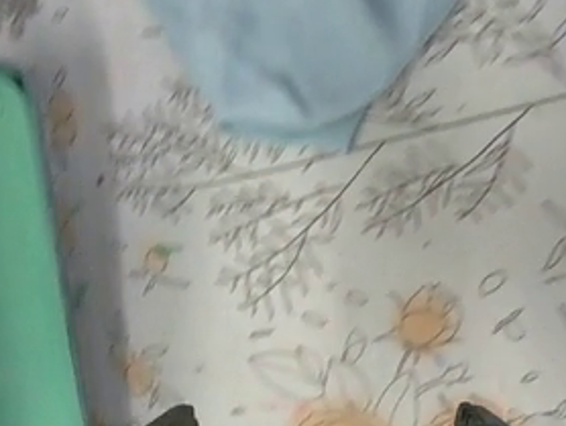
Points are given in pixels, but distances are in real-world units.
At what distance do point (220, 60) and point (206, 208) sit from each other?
0.145 ft

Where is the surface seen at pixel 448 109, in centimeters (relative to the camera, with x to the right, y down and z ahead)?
(4.3, -2.7, 21.0)

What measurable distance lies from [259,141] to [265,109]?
0.019m

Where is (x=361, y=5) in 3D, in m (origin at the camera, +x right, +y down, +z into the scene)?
(0.020, -0.053, 0.213)

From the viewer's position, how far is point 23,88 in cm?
24.1

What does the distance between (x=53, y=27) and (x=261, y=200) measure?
89 millimetres

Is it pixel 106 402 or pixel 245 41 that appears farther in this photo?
pixel 106 402

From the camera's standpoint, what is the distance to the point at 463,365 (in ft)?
0.707

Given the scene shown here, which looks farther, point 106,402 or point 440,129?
point 106,402

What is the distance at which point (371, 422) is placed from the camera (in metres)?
0.231

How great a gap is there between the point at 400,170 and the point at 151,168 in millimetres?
81

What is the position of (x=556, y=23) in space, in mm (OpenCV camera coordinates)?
(66, -45, 196)

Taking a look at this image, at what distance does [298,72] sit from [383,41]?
0.077 ft

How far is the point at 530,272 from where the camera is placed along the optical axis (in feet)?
0.671

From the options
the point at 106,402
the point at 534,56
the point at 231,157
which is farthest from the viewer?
the point at 106,402

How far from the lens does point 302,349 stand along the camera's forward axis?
0.238 meters

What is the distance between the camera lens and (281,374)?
242mm

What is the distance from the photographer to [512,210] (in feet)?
0.674

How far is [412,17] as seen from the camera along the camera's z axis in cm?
21.0

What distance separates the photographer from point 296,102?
0.705ft

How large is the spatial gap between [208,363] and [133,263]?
4.1cm

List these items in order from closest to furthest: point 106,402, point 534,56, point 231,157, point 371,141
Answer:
point 534,56
point 371,141
point 231,157
point 106,402

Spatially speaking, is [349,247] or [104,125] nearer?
[349,247]
